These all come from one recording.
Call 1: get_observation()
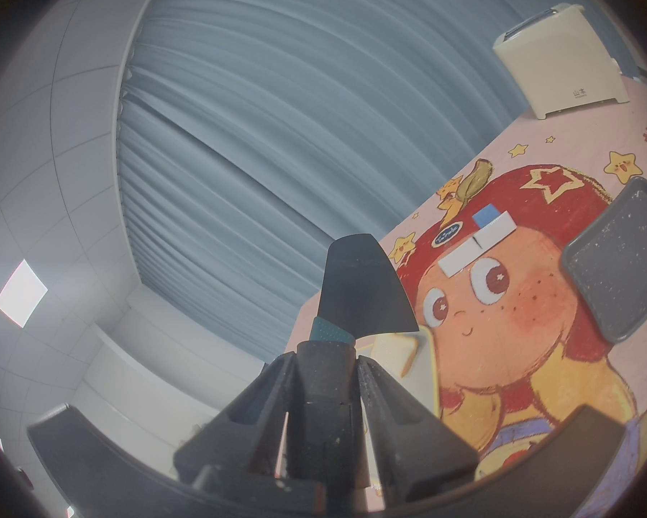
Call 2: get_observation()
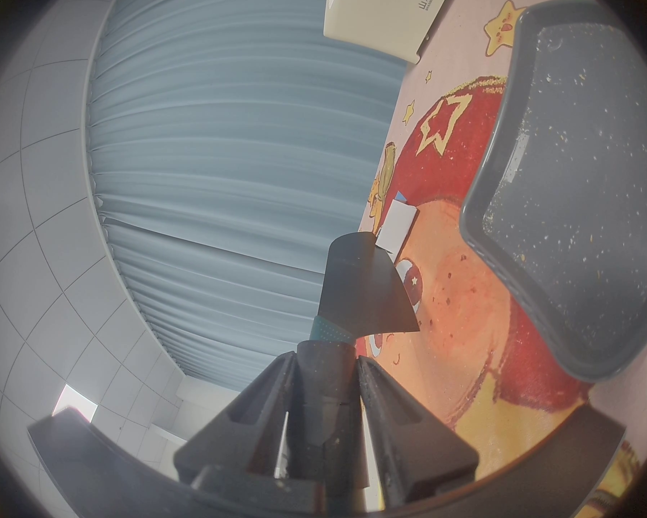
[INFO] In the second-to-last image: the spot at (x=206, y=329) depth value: 2786 millimetres.
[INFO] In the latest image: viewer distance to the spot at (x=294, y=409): 61 millimetres.
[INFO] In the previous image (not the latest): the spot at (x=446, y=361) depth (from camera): 172 millimetres.
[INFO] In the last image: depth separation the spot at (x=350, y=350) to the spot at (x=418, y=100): 118 millimetres.
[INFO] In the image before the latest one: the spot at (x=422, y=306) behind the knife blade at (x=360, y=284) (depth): 132 millimetres.
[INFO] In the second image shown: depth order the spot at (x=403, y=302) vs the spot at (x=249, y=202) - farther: The spot at (x=249, y=202).
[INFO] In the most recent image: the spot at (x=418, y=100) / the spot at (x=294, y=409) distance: 348 millimetres.
